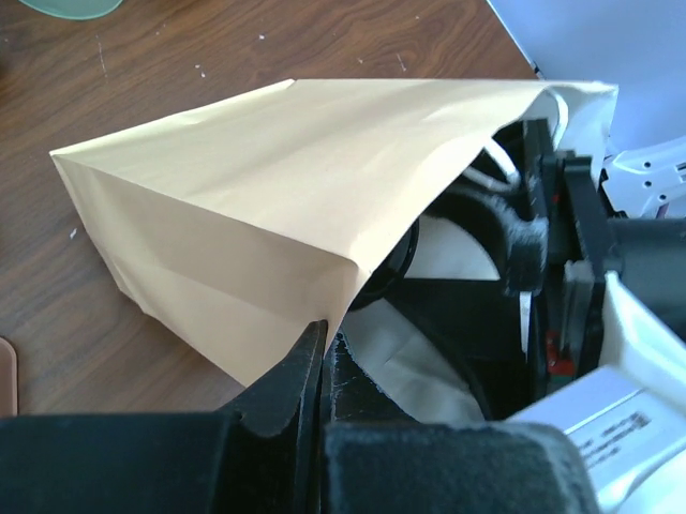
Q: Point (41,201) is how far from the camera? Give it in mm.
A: 333 mm
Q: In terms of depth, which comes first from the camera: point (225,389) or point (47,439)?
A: point (47,439)
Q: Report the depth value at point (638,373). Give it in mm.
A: 93 mm
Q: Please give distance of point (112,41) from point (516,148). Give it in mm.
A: 385 mm
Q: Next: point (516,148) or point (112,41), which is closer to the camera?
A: point (516,148)
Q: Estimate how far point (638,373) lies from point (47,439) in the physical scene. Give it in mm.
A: 108 mm
